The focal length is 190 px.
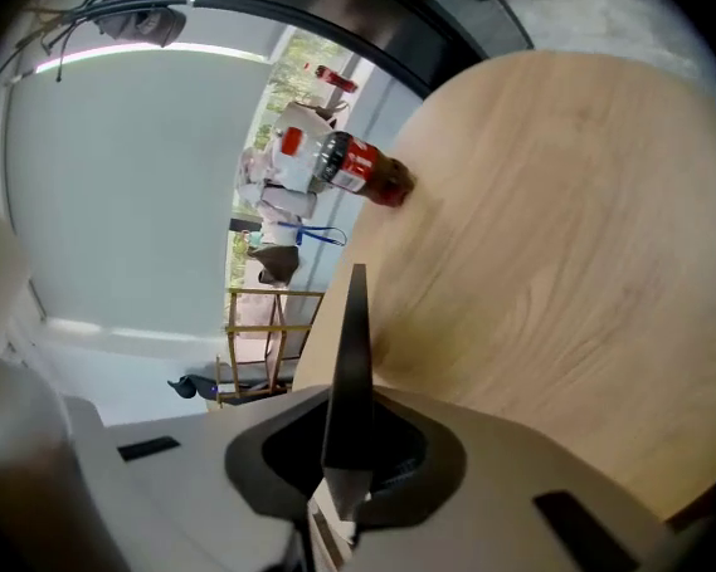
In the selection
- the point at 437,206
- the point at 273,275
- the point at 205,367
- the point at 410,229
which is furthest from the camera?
the point at 205,367

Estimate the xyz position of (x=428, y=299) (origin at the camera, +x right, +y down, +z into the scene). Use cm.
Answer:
(7.5, 1.4, 19.6)

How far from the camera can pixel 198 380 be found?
3.212ft

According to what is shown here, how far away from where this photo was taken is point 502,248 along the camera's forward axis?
13.7cm

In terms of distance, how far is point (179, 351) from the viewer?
1032 mm

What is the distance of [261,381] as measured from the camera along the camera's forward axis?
1.232 metres

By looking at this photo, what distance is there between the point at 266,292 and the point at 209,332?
2.823ft

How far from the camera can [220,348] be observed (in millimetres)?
1224

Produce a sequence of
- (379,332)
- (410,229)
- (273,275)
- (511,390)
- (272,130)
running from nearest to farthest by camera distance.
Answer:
1. (511,390)
2. (410,229)
3. (379,332)
4. (272,130)
5. (273,275)

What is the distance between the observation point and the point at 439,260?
0.190 m

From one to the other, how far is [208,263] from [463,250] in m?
1.282

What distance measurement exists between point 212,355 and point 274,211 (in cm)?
114.5

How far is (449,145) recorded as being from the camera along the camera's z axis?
186 mm

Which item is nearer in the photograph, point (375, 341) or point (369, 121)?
point (375, 341)

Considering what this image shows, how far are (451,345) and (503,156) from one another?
187mm

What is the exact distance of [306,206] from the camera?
804 mm

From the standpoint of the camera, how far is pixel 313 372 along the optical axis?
0.442m

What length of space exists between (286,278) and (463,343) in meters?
0.959

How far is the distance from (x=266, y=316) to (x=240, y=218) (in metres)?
0.690

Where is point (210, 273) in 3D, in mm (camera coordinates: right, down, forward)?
(-913, -86, 1004)

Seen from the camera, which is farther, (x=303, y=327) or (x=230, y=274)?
(x=230, y=274)

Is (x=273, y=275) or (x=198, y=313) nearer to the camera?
(x=273, y=275)

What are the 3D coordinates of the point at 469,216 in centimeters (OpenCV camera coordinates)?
(10.8, -6.7, 16.4)
